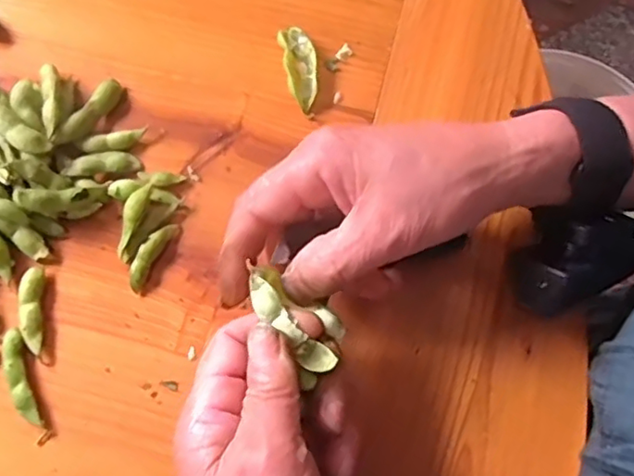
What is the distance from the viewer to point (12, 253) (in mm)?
313

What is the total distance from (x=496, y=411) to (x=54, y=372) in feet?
0.723

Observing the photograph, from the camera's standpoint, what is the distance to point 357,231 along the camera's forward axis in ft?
0.837

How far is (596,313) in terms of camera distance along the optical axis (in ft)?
1.146

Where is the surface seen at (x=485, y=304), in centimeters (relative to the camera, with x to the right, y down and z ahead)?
(8.8, 3.4, 32.4)

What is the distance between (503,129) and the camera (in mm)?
267

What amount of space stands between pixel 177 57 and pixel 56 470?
229 millimetres

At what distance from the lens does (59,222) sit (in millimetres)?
318

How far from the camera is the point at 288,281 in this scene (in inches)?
10.69

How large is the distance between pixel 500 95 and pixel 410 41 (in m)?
0.063

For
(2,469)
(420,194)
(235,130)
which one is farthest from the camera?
(235,130)

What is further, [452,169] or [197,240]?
[197,240]

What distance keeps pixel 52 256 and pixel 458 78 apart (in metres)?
0.250

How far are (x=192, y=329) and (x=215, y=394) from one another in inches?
2.87

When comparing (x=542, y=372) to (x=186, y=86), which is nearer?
(x=542, y=372)

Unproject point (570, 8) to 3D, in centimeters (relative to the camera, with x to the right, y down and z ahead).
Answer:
(54.6, -49.4, 129.0)

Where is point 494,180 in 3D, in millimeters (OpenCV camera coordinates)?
(75, -25, 257)

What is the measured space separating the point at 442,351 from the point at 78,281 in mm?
192

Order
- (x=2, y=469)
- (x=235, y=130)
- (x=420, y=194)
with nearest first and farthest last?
(x=420, y=194) → (x=2, y=469) → (x=235, y=130)

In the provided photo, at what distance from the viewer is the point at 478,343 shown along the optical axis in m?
0.319

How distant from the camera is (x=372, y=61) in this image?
358mm

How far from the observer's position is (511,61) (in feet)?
1.200

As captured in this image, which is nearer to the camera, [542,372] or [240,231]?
[240,231]
